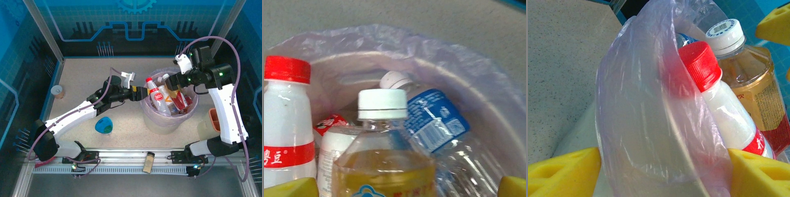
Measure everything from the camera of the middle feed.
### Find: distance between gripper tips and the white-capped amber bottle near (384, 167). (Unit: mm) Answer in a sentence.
Measured from the fingertips, the white-capped amber bottle near (384, 167) is 18 mm away.

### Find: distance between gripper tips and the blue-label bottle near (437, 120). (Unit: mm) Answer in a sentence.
Measured from the fingertips, the blue-label bottle near (437, 120) is 69 mm away.

